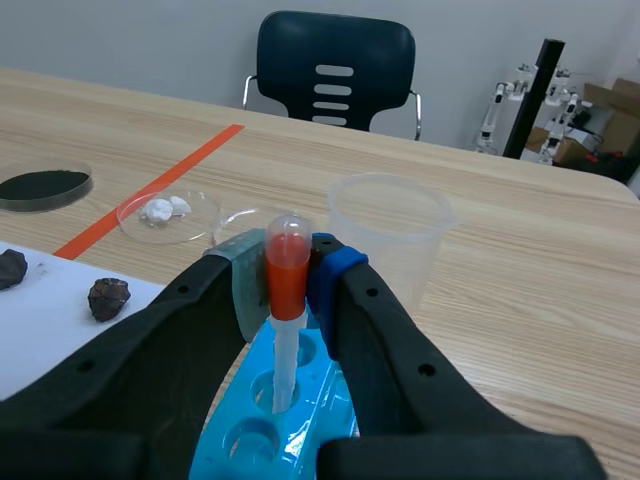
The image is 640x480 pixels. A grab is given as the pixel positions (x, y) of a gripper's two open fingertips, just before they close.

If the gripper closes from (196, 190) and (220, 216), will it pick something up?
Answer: No

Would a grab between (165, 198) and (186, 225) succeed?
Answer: Yes

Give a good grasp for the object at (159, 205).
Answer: [[135, 201], [194, 225]]

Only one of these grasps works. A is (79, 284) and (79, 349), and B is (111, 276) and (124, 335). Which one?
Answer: B

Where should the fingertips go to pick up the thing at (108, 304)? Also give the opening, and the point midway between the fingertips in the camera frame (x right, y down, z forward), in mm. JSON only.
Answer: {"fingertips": [[73, 318], [148, 293]], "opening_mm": 48, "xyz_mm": [-147, 47, 267]}

